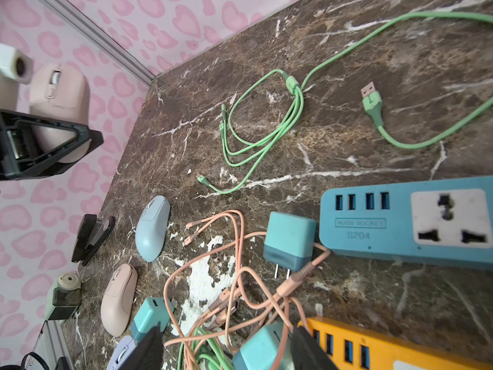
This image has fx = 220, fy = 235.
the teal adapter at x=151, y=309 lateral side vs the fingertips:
left
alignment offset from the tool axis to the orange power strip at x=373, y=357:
right 9.5 cm; down 6.3 cm
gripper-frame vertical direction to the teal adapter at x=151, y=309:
down
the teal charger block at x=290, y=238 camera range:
20.2 cm
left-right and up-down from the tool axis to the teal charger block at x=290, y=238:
right 6.0 cm; down 3.9 cm
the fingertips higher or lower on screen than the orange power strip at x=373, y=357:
higher
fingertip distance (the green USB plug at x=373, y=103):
22.8 cm
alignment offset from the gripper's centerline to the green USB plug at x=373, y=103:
right 14.4 cm; up 6.6 cm
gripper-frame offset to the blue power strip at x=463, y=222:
right 14.5 cm; up 1.3 cm; forward 4.8 cm
